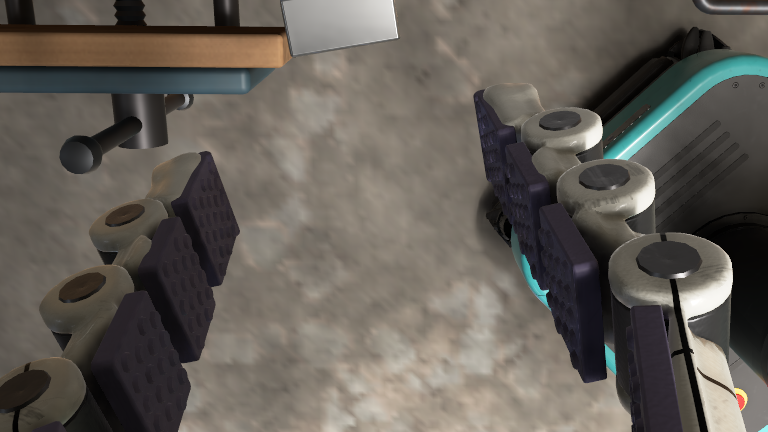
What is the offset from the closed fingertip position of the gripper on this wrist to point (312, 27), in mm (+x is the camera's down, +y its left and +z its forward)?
(-50, 14, 50)

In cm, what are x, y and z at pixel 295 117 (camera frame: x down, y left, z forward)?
(-16.9, 15.2, 121.4)

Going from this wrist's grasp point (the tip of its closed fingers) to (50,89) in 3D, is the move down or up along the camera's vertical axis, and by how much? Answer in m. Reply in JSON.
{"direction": "up", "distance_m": 0.067}

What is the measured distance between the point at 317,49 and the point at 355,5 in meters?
0.016

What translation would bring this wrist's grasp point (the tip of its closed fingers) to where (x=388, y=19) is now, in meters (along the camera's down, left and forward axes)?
(-0.052, -0.008, 0.050)

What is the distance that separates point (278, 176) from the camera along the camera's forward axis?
4.087 feet

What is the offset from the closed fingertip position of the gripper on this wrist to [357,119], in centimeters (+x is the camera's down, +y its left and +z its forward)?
(-16.3, 3.9, 106.6)

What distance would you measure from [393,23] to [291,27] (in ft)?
0.095

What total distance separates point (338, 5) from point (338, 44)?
0.035 feet

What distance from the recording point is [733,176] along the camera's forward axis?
1006 millimetres

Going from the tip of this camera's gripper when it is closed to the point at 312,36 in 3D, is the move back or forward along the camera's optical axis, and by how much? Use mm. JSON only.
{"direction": "forward", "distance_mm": 51}

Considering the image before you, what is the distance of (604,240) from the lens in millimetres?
101

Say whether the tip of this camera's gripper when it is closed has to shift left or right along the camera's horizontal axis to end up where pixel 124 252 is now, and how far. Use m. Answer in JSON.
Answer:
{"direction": "left", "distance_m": 0.041}

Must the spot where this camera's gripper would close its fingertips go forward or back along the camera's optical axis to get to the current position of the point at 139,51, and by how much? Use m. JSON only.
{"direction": "forward", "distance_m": 0.227}

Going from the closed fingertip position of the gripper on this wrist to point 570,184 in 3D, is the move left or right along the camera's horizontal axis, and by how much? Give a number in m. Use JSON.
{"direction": "right", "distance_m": 0.036}

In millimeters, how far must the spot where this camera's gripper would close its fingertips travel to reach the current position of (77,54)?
288

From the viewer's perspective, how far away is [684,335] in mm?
80

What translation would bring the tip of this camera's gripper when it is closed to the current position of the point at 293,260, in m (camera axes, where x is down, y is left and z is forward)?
(0.085, 0.160, 1.147)

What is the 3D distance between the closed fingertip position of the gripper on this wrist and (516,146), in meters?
0.038

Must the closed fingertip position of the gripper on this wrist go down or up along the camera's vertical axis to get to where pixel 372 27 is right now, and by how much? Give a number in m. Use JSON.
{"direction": "up", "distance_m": 0.050}
